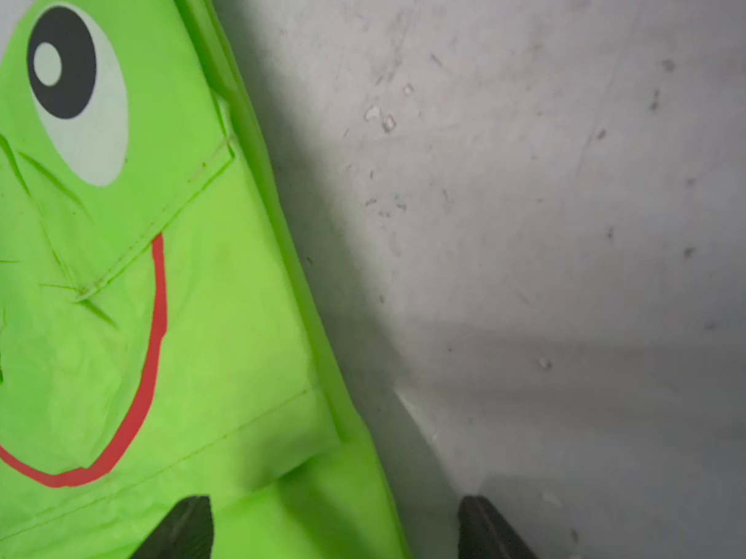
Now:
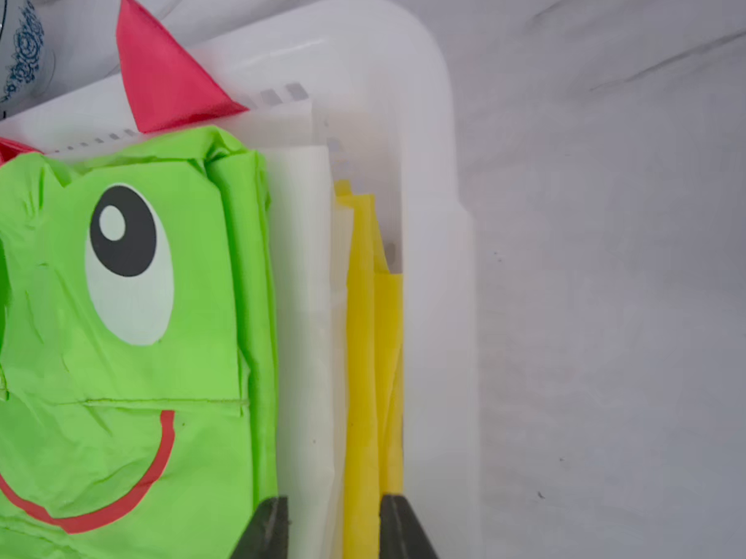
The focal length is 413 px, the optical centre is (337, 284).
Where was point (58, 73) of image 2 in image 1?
out of view
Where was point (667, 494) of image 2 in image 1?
out of view
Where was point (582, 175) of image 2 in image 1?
out of view
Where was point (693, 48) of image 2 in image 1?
out of view
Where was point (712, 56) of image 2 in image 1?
out of view
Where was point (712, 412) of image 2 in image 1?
out of view
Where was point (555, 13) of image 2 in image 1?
out of view
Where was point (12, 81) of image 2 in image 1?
out of view
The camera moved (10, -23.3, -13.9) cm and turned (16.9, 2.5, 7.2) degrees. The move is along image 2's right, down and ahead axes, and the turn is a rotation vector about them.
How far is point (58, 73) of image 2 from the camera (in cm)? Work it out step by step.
In image 1: out of view, so can't triangulate
Depth by eye: about 39.0 cm
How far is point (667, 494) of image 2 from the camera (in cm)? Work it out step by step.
In image 1: out of view, so can't triangulate
Depth by eye: about 15.5 cm
